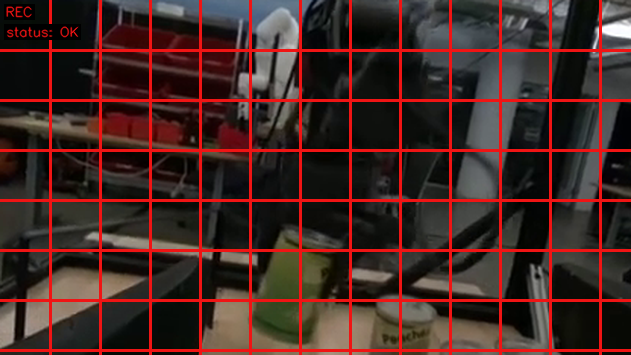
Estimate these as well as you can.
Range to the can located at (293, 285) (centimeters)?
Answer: roughly 44.9 cm
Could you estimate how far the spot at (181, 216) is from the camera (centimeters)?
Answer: roughly 348.4 cm
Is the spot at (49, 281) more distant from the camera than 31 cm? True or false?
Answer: true
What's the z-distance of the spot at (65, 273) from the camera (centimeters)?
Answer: roughly 74.9 cm
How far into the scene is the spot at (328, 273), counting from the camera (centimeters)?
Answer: roughly 44.9 cm
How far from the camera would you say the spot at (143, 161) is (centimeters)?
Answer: roughly 355.7 cm
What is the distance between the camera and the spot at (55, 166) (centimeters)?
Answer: roughly 365.1 cm
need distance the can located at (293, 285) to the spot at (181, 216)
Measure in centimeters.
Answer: roughly 317.4 cm
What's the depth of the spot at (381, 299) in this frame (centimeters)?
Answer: roughly 56.3 cm
